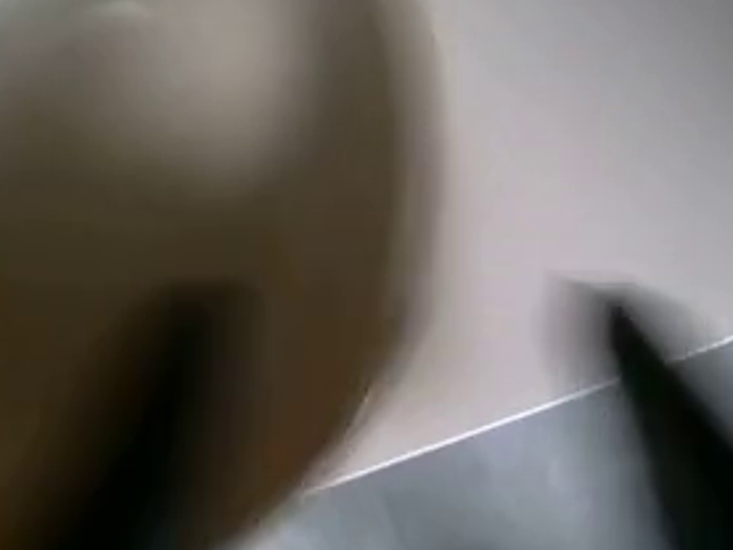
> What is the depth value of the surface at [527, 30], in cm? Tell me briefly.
Along the camera's viewing axis, the surface at [527, 30] is 19.2 cm out.
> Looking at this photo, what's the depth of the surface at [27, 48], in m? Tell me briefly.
Along the camera's viewing axis, the surface at [27, 48] is 0.172 m out.
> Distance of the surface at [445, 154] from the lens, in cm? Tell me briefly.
The surface at [445, 154] has a depth from the camera of 19.3 cm.
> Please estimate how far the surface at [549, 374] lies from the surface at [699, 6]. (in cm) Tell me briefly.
A string stretched from the surface at [549, 374] to the surface at [699, 6] would measure 8.4 cm.
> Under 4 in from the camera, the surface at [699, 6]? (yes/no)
No
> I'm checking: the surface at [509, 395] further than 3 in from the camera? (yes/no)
Yes
